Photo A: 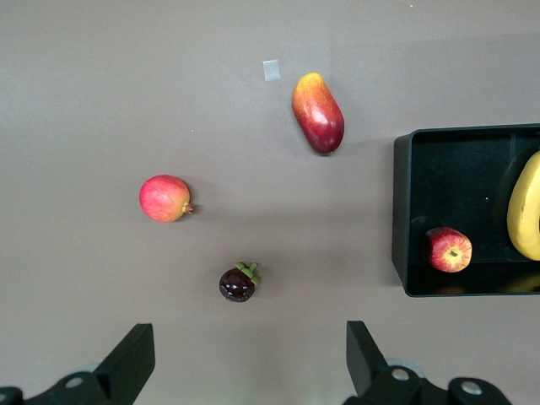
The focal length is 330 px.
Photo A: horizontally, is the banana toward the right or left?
right

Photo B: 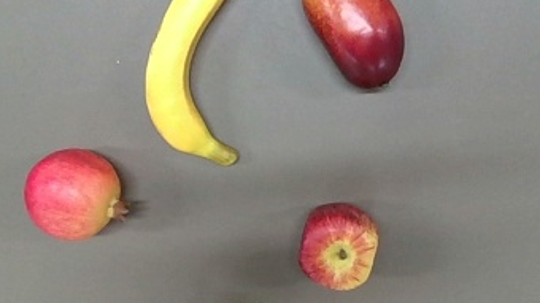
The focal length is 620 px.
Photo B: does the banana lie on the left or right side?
left

